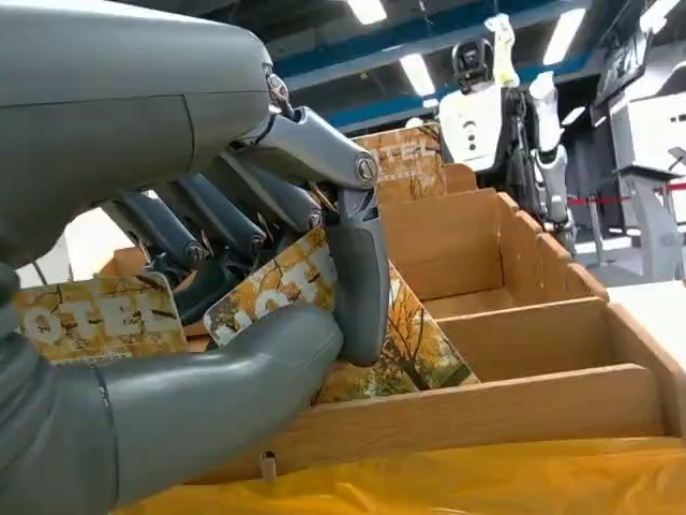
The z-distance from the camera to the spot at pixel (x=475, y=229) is 24 centimetres.
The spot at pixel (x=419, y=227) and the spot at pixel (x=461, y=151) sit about 167 centimetres from each other.
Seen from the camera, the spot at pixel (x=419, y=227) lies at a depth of 24 centimetres.
